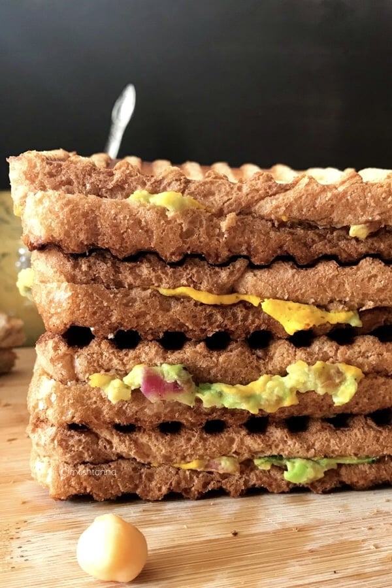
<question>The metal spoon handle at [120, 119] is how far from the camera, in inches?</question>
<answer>Approx. 12.2 inches.</answer>
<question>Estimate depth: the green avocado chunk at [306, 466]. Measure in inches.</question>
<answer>Approx. 7.9 inches.</answer>
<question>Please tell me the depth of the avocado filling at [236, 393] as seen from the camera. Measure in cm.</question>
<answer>Approx. 19.3 centimeters.</answer>
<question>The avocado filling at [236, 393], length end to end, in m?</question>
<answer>Approx. 0.057 meters.</answer>
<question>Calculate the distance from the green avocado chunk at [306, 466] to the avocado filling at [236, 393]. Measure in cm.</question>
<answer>Approx. 2.4 centimeters.</answer>
